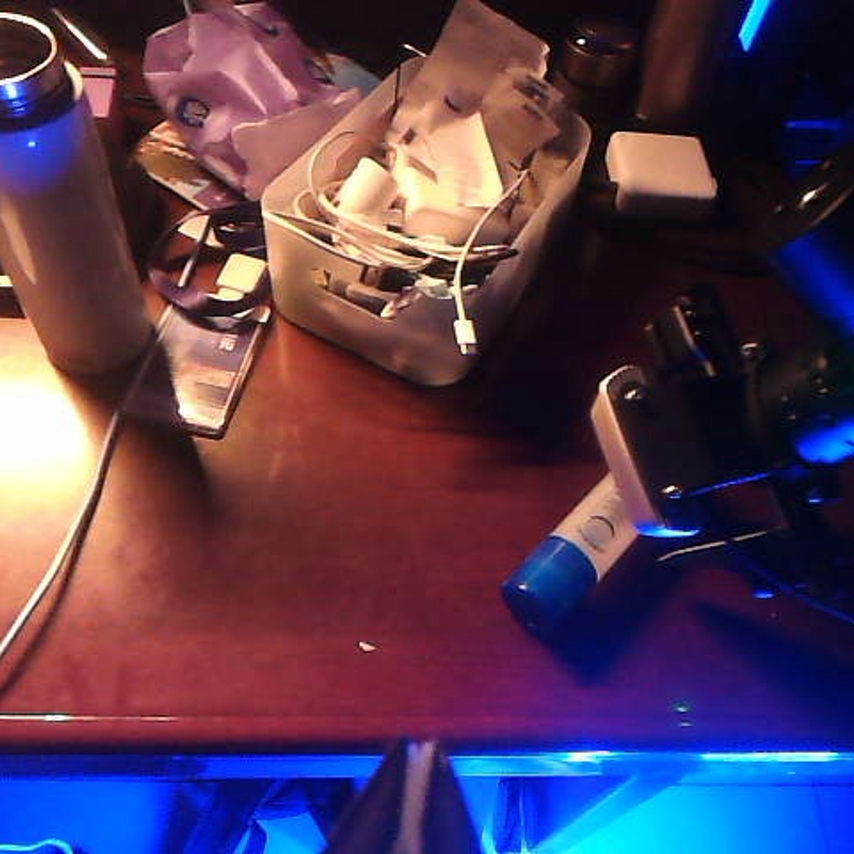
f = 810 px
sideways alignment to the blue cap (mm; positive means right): 38
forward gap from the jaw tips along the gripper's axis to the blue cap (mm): 276
